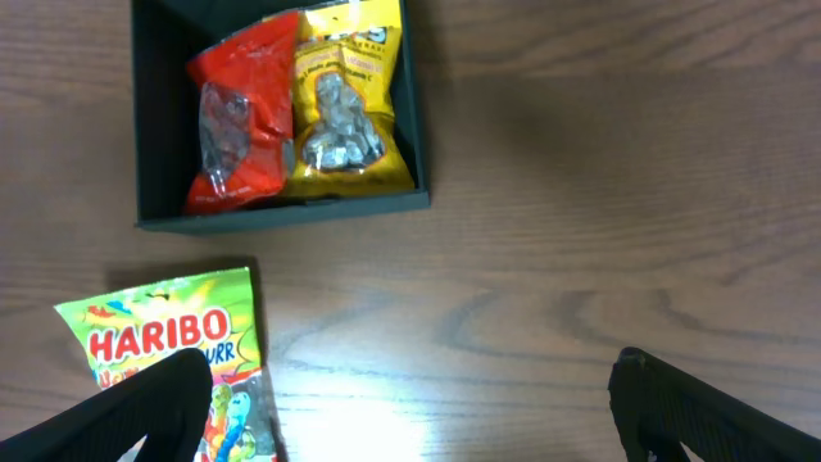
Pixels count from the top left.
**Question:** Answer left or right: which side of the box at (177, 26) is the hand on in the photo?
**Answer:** Right

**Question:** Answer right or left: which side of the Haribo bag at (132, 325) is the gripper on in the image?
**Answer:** Right

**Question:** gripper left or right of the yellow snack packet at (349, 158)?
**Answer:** Right

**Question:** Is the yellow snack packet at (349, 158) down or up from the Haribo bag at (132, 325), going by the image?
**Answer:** Up

